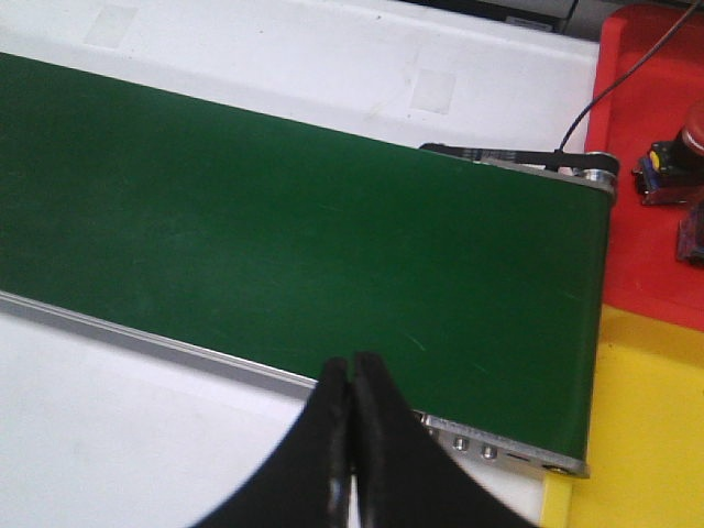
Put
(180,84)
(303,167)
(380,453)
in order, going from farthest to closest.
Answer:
(180,84), (303,167), (380,453)

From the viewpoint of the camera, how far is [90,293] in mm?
286

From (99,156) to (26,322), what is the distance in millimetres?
122

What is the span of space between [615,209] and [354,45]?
0.785ft

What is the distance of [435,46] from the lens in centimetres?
44.8

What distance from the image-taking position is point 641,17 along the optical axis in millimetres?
418

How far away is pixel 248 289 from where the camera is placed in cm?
28.6

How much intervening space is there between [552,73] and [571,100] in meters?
0.029

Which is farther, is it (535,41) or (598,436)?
(535,41)

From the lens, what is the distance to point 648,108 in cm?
42.0

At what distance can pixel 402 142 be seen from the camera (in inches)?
16.07

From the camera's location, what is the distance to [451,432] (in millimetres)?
255

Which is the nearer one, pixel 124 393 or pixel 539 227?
pixel 539 227

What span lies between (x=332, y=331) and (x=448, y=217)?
92 mm

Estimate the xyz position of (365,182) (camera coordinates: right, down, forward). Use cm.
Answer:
(1.0, -4.0, 31.2)

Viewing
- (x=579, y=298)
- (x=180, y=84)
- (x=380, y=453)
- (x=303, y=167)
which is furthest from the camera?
(x=180, y=84)

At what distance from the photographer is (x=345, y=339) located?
0.900 ft

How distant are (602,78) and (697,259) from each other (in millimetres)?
143

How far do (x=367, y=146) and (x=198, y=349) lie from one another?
15.0 cm

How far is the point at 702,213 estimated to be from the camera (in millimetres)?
346

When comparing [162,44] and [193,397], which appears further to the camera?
[162,44]

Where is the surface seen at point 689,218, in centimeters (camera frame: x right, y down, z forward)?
(22.5, -2.2, 36.2)

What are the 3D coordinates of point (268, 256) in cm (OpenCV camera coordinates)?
(-4.3, 0.3, 29.4)
